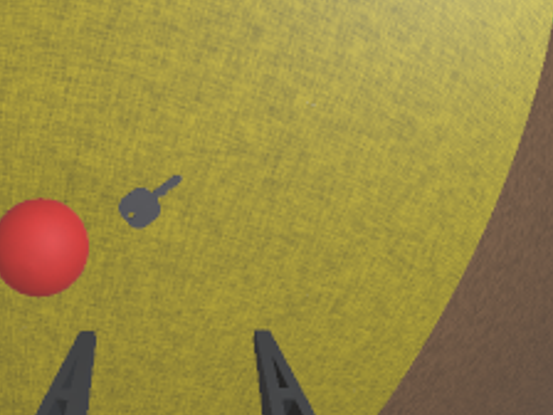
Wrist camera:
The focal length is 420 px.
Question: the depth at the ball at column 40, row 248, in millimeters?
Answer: approximately 183 millimeters

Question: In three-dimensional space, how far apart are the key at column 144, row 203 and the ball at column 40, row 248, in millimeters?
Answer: approximately 74 millimeters

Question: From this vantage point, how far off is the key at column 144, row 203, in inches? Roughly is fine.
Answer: approximately 10 inches

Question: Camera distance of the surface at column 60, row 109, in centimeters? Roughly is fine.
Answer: approximately 22 centimeters

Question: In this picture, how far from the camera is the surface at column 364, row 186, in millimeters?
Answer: approximately 290 millimeters

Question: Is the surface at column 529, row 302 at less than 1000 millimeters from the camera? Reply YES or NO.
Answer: NO

